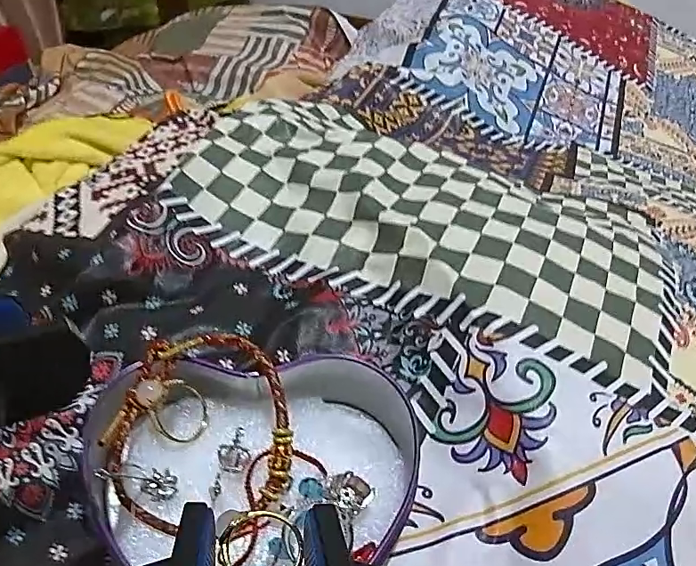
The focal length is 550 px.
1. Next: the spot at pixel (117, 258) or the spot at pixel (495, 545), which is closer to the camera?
spot at pixel (495, 545)
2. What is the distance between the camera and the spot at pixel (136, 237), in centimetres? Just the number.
22.5
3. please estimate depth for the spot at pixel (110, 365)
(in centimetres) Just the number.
20.1
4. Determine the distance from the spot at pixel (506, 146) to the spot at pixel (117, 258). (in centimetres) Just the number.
35.4
